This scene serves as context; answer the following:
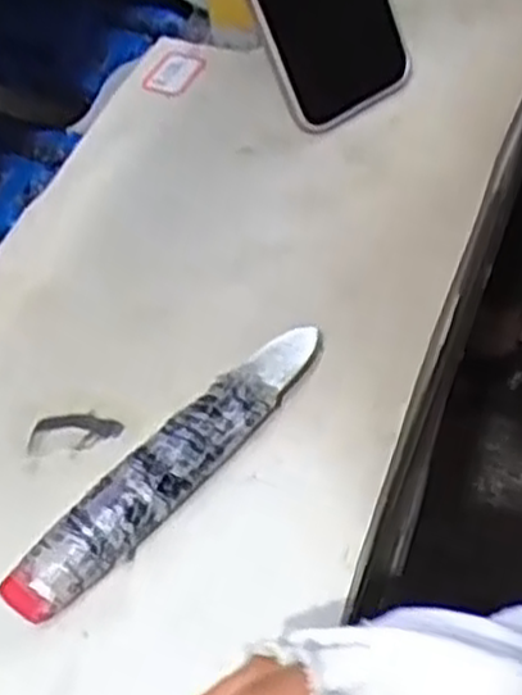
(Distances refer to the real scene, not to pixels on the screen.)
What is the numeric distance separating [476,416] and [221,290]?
2.603 ft

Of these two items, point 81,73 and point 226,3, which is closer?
point 226,3

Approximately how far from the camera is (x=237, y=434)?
38.5 centimetres

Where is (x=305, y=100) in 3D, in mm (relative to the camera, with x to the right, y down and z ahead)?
(26, -129, 505)

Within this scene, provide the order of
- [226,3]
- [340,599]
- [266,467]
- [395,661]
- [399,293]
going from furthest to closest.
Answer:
[226,3], [399,293], [266,467], [340,599], [395,661]

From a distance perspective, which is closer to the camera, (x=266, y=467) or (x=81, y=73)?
(x=266, y=467)

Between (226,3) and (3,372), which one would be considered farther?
(226,3)

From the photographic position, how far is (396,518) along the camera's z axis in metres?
0.430

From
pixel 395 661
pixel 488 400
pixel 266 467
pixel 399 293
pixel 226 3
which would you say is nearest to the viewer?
pixel 395 661

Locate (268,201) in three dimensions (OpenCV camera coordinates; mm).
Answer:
(6, -75, 496)

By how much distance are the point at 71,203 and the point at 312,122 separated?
13.4 cm

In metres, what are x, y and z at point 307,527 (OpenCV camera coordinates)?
(0.019, 0.074, 0.372)

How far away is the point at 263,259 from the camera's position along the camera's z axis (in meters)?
0.468

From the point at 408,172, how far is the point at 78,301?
0.604ft

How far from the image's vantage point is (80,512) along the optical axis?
0.365m

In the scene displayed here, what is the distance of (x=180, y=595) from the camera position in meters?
0.358

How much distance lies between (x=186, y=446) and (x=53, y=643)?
9.0 cm

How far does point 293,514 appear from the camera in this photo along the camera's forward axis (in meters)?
0.376

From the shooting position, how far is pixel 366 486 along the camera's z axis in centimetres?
37.7

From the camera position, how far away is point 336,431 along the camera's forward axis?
1.313ft

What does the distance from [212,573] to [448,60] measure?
350 mm

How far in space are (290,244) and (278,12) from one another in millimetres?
113

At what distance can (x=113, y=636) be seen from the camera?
13.74 inches
